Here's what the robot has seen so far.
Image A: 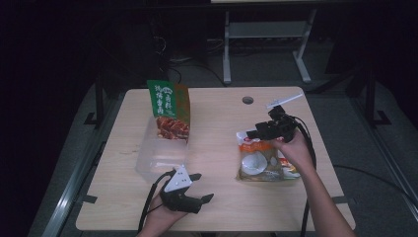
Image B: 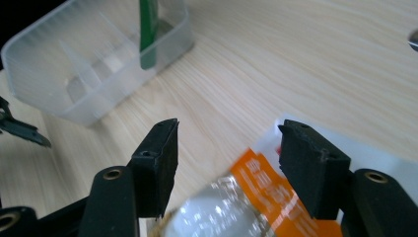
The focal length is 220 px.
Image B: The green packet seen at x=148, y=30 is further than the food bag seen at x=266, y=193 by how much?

Seen from the camera, the green packet seen at x=148, y=30 lies further off than the food bag seen at x=266, y=193 by about 8.3 cm.

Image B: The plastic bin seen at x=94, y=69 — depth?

The estimated depth of the plastic bin seen at x=94, y=69 from the camera is 37.2 cm.

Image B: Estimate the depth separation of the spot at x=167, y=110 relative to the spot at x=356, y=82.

Seen from the camera, the spot at x=167, y=110 lies further off than the spot at x=356, y=82 by about 5.1 cm.

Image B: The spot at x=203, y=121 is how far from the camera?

Measured from the camera, the spot at x=203, y=121 is 26.7 cm away.

